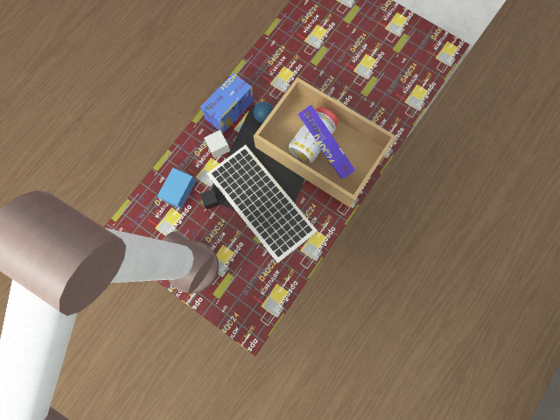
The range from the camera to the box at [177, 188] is 1043 mm.
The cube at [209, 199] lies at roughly 1041 mm from the camera.
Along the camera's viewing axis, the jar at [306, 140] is 1031 mm out.
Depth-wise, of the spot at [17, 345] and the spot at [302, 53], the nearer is the spot at [17, 345].
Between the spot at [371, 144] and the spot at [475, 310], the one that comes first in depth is the spot at [371, 144].
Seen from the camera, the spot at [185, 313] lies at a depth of 1643 mm.
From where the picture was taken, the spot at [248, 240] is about 1054 mm away.
